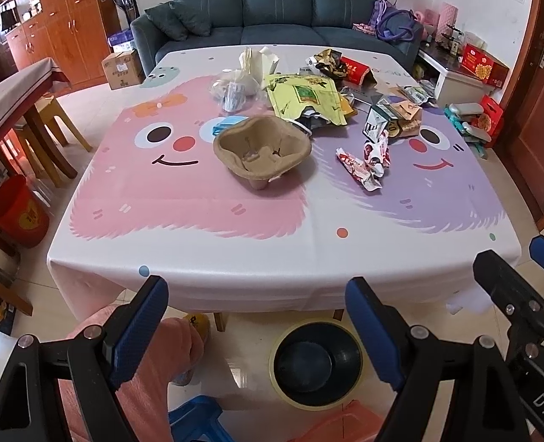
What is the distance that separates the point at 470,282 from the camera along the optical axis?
11.89 inches

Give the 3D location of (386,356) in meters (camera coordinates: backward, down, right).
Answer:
(-0.072, 0.045, 0.038)

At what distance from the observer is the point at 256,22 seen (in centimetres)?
173.1

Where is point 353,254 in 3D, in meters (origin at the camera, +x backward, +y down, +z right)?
(-0.268, 0.036, 0.086)

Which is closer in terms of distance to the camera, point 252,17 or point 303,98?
point 303,98

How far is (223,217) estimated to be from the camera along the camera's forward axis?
11.42 inches

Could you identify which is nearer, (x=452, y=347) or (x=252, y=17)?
(x=452, y=347)

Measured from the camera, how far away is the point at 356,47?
1529 mm

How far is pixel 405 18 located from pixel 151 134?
2.096m

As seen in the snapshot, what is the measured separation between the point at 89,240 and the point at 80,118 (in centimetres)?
204.5

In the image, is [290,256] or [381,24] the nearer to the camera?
[290,256]

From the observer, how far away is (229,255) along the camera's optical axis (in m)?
0.265

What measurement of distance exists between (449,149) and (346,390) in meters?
0.601

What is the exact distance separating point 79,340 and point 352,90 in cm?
50.6

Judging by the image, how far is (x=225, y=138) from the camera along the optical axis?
12.28 inches

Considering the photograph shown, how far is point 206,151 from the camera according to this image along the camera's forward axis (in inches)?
13.87

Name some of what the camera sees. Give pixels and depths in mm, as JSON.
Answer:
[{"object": "brown moulded-pulp cup tray", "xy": [263, 148], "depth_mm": 349}]

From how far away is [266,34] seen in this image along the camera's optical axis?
1.584m
